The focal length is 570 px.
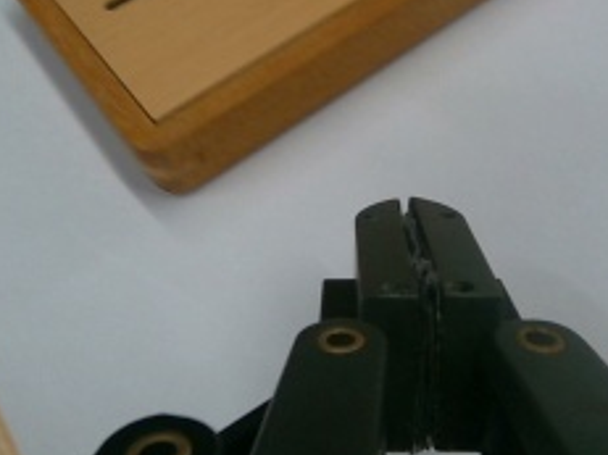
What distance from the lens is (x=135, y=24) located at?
0.554ft

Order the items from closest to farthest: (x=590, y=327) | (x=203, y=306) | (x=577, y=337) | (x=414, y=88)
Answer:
(x=577, y=337), (x=590, y=327), (x=203, y=306), (x=414, y=88)

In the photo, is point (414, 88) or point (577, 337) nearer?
point (577, 337)

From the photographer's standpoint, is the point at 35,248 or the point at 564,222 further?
the point at 35,248

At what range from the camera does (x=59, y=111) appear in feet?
0.622

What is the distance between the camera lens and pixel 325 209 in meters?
0.154

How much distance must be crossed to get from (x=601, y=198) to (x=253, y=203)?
0.092 metres

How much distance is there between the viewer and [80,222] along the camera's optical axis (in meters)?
0.166

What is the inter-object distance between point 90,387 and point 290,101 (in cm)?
8.9

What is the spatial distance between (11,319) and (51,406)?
0.028 meters

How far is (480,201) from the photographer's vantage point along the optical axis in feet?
0.482

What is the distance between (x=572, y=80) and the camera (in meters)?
0.162

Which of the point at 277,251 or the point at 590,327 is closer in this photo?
the point at 590,327

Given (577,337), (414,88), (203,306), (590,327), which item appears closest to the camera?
(577,337)

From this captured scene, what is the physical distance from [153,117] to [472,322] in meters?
0.105

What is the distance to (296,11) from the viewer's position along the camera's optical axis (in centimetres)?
16.2

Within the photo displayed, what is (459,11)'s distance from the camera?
0.178m

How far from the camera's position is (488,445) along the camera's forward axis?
72 millimetres

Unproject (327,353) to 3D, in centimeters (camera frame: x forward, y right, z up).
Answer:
(6.8, 0.3, -1.5)

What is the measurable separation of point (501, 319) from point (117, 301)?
10.7cm

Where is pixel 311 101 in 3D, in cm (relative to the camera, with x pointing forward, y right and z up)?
(16.5, 0.3, 3.6)

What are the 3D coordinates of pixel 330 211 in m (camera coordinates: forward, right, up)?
(0.153, 0.007, 0.004)

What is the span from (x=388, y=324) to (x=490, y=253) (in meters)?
0.073
